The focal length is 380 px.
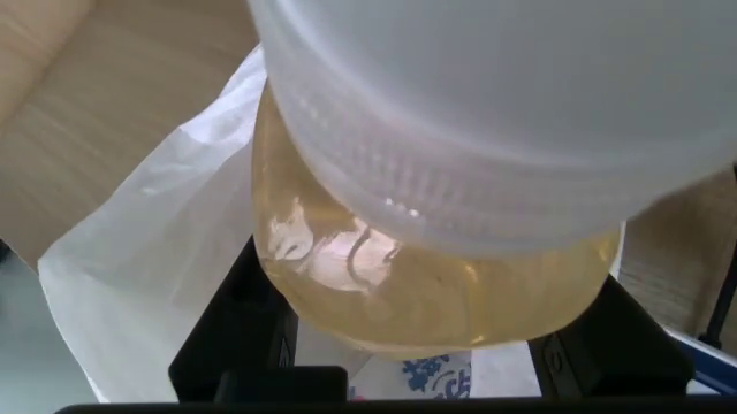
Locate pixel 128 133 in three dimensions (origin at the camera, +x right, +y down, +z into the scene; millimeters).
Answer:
(-250, -74, 388)

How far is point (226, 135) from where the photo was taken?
8.98 inches

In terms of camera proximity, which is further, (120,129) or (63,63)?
(63,63)

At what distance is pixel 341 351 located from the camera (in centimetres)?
24.1

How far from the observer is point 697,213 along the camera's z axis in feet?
0.684

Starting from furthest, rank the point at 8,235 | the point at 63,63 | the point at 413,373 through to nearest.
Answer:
the point at 63,63, the point at 8,235, the point at 413,373

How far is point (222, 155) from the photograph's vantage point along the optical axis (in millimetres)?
239

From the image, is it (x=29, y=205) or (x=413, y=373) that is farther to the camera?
(x=29, y=205)

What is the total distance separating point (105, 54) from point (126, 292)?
1.232ft

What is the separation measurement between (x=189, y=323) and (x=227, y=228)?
66 mm

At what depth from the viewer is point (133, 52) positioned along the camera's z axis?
0.441 meters

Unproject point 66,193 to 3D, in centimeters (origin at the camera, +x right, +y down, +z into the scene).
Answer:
(-30.9, -1.2, 38.1)

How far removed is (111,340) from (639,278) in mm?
293

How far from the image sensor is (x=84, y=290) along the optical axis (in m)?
0.208

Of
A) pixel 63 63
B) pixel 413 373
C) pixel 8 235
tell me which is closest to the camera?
pixel 413 373

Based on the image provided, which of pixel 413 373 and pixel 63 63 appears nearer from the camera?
pixel 413 373

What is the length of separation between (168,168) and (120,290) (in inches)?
3.10

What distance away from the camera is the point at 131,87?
41.6cm

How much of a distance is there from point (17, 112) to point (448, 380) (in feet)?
1.939

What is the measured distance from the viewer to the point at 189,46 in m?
0.413

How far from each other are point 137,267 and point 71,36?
42.4cm

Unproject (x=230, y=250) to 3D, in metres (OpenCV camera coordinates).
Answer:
(-0.097, 0.031, 0.264)

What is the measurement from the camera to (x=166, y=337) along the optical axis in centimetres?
22.1
